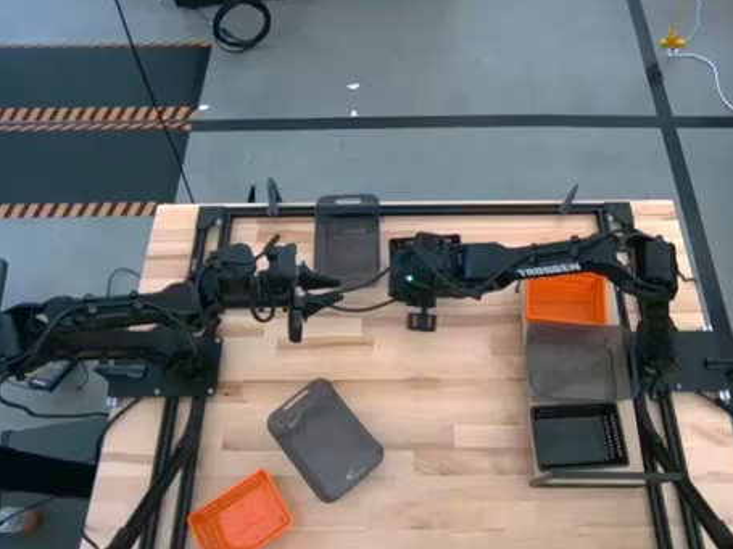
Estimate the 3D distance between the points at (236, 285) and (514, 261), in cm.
43.7
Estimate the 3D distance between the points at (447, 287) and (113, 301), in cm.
50.0
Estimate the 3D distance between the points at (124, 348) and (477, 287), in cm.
57.9
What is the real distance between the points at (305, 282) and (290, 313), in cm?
9.9
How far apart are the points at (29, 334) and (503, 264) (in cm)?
68.5
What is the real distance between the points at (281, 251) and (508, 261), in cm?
37.2
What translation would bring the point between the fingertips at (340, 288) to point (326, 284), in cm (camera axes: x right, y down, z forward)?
-2.7, -0.9, 0.6
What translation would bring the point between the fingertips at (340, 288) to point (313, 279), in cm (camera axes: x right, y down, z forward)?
-4.8, -1.7, -0.7
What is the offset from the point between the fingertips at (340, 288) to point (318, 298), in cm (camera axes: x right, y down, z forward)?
-3.4, 1.7, -3.9
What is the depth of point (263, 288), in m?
0.861
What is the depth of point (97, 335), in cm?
81.1
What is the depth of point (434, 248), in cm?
94.6
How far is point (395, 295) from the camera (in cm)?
88.8
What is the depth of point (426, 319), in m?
0.939
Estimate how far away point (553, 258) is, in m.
0.730
